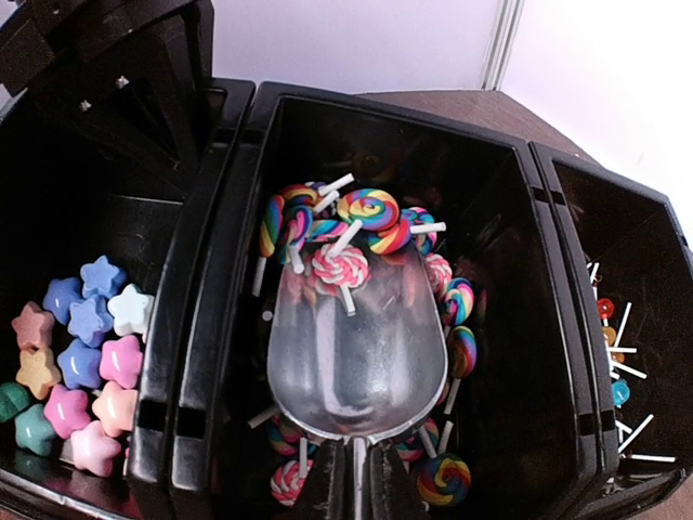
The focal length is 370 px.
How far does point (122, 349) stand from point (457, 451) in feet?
0.50

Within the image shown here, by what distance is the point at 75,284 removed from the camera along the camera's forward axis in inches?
5.54

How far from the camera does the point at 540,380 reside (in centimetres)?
11.1

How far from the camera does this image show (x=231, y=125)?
117 mm

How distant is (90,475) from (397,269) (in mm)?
157

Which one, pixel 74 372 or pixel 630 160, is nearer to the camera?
pixel 74 372

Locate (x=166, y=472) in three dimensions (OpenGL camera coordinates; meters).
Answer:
(-0.041, -0.047, -0.064)

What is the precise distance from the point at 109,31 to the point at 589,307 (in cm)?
17.9

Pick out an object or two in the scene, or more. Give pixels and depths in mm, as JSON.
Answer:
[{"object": "metal scoop", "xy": [357, 358], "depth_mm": 125}, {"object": "black tray", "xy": [206, 303], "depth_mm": 87}, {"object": "swirl lollipops", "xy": [368, 211], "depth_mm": 155}]

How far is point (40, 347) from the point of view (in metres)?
0.12

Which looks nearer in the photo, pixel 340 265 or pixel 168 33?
pixel 168 33

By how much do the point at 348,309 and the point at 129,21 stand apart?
12.3 centimetres

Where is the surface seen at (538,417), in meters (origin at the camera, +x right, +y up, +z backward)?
(0.064, -0.055, -0.107)

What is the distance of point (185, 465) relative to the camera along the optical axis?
6.6cm

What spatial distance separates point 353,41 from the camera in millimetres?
449

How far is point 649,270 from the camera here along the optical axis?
7.01 inches

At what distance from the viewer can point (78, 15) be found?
0.07 meters

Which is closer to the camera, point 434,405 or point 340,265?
point 434,405
